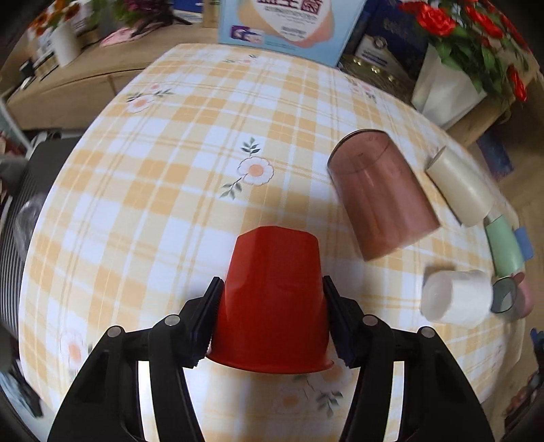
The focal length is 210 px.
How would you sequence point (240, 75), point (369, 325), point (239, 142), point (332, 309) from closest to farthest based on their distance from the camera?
point (369, 325), point (332, 309), point (239, 142), point (240, 75)

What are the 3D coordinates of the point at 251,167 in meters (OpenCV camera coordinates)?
(-0.017, -0.051, 0.178)

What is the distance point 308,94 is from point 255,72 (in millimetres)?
85

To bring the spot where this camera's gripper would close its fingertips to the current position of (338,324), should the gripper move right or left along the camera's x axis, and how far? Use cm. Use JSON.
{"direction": "right", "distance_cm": 3.0}

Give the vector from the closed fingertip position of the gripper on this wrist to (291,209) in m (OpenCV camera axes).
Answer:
(0.017, -0.048, 0.040)

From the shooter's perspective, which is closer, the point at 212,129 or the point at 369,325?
the point at 369,325

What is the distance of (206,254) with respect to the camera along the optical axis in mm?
144

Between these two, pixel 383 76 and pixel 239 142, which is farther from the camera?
pixel 383 76

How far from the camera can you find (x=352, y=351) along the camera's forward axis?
64 millimetres

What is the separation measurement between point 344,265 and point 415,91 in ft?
1.627

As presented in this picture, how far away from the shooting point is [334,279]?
155mm

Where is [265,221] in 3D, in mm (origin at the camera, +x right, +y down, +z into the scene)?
(-4, -3, 162)

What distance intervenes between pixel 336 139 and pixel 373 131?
0.248ft

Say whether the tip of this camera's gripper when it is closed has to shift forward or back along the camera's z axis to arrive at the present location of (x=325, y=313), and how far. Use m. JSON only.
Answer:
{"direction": "back", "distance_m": 0.040}

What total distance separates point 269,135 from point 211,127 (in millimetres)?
59

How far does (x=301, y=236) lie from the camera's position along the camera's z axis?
10.4 cm

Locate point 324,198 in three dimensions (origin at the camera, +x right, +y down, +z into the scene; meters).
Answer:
(0.047, -0.024, 0.180)

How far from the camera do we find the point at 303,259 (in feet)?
0.320

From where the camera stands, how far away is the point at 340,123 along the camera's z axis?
0.228m

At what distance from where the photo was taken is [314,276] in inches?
3.79

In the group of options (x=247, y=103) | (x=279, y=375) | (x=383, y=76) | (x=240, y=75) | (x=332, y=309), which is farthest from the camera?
(x=383, y=76)

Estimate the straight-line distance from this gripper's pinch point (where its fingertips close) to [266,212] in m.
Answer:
0.057

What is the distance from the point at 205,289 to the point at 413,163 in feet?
0.972

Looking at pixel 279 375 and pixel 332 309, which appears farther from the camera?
pixel 279 375

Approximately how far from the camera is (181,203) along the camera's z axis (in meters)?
0.154

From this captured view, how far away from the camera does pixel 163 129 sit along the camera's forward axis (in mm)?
178

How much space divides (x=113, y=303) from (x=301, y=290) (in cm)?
13.7
